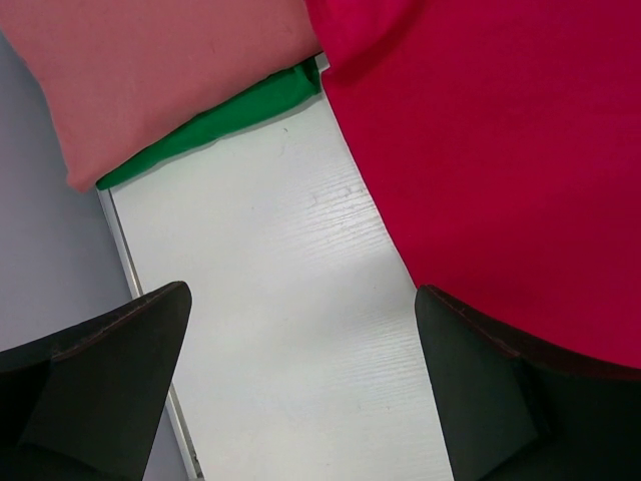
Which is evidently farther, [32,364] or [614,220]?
[614,220]

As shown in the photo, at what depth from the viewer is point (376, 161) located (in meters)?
0.309

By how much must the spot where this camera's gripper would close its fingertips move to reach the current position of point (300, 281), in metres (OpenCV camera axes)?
(-0.008, 0.013, 0.191)

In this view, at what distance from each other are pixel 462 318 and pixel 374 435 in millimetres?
265

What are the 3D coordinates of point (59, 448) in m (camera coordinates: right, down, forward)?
(-0.050, 0.039, 0.075)

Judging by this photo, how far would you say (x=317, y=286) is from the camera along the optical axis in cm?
33.6

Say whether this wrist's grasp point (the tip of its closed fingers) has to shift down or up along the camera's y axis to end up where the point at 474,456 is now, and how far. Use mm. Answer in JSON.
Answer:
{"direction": "down", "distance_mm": 35}

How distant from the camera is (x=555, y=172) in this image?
0.892 ft

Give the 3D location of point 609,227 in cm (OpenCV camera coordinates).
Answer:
(20.0, -1.3, 26.4)

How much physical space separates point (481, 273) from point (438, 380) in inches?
7.43

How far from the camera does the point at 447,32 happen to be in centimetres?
28.3

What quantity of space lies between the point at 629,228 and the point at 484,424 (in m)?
0.248

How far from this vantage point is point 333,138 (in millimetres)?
323

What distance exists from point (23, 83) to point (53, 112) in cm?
9.2

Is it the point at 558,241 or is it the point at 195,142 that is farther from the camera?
the point at 195,142

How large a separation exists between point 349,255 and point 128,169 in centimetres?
21.9

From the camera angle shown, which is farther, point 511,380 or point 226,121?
point 226,121

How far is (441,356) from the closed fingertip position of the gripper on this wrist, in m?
0.055

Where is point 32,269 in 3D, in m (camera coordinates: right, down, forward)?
(-0.260, 0.021, 0.355)

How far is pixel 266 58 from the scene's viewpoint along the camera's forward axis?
0.289m

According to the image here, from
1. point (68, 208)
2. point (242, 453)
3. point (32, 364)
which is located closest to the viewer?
point (32, 364)

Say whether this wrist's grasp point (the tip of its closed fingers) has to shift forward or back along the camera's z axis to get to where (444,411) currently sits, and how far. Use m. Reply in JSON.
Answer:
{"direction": "back", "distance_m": 0.032}

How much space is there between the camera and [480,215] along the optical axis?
0.288 metres

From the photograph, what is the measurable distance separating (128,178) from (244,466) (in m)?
0.297

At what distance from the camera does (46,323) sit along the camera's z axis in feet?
1.153

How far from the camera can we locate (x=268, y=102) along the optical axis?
0.317 m

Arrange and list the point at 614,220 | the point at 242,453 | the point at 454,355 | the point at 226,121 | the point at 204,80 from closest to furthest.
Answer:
the point at 454,355 → the point at 614,220 → the point at 204,80 → the point at 226,121 → the point at 242,453
